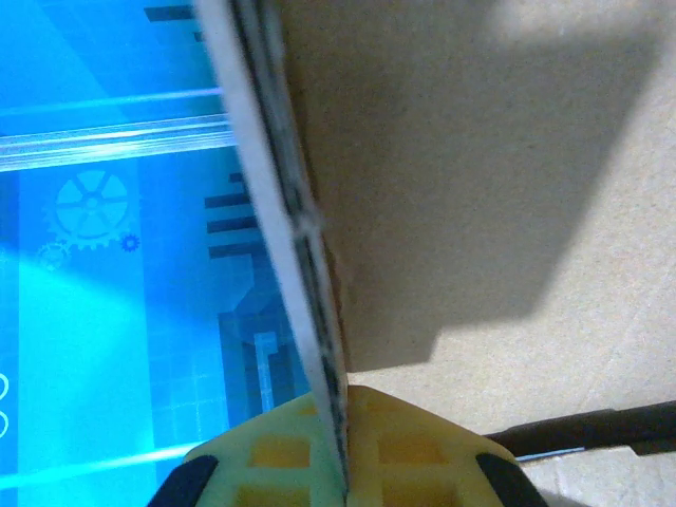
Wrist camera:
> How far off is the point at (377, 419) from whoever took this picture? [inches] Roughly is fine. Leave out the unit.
3
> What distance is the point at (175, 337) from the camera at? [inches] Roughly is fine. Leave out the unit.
25
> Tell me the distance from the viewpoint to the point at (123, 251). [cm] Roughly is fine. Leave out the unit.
66
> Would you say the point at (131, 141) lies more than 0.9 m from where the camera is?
nope
